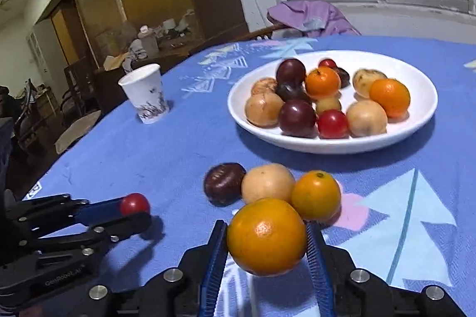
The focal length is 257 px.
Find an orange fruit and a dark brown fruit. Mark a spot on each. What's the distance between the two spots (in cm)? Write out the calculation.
Orange fruit: at (267, 237), depth ≈ 10.5 cm
Dark brown fruit: at (222, 183), depth ≈ 21.6 cm
Gap across the image ≈ 4.0 cm
Depth gap = 21.6 - 10.5 = 11.1 cm
Total distance = √(gap across the image² + depth gap²) = √(4.0² + 11.1²) = 11.8 cm
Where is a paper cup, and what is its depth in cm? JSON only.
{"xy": [145, 99], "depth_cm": 36.5}
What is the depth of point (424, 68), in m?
0.358
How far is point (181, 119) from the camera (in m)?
0.375
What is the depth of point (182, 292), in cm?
7.3
